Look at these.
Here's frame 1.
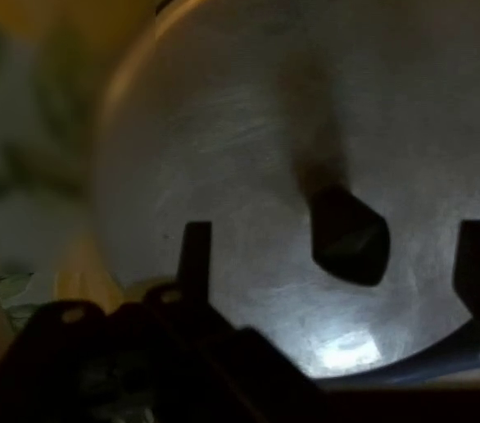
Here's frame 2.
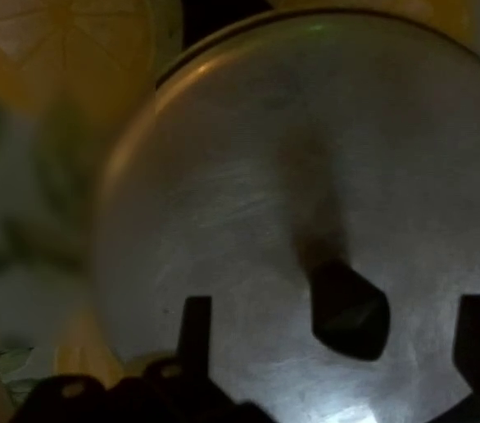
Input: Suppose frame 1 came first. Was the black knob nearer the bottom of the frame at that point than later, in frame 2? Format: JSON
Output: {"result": "no"}
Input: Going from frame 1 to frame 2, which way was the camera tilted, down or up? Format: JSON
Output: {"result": "up"}
